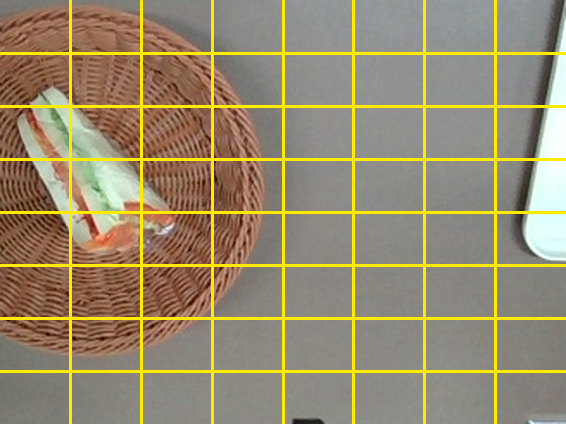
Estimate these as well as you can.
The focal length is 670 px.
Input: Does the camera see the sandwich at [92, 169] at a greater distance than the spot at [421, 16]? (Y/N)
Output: N
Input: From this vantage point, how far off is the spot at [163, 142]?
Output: 0.559m
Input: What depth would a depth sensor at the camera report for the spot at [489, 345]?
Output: 0.683m
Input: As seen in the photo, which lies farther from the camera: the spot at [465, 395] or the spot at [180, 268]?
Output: The spot at [465, 395]
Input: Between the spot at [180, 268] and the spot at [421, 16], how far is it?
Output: 0.298m
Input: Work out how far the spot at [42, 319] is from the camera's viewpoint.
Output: 0.573m
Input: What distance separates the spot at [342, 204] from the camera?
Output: 0.617m
